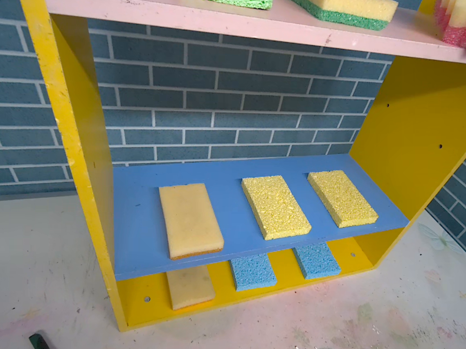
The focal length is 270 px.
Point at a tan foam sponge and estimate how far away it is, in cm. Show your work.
Position in the image: (188, 212)
Endpoints: (165, 223), (215, 215)
Apparent size = √((215 − 165)² + (223 − 215)²) = 51 px
Physical size ≈ 6.8 cm
Distance = focal length × physical size / apparent size = 270 × 6.8 / 51 = 36.0 cm
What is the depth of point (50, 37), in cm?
16.3
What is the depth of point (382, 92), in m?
0.52
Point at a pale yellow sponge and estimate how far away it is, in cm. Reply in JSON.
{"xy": [278, 212], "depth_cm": 43.3}
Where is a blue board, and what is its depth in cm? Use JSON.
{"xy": [139, 222], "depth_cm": 39.2}
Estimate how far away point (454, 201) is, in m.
0.77
